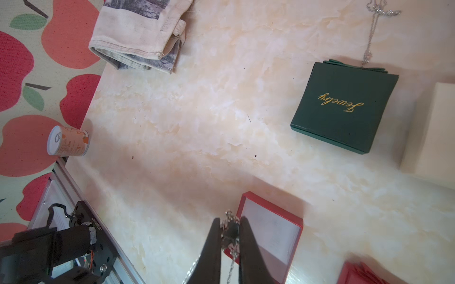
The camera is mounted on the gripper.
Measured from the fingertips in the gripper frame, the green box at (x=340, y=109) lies 12.9 cm right, 3.2 cm up and 11.8 cm forward.
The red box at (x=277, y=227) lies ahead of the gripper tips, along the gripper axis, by 8.4 cm.
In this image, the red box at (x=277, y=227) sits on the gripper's right.
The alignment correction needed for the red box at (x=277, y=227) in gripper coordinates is 6.7 cm right and 11.6 cm down.
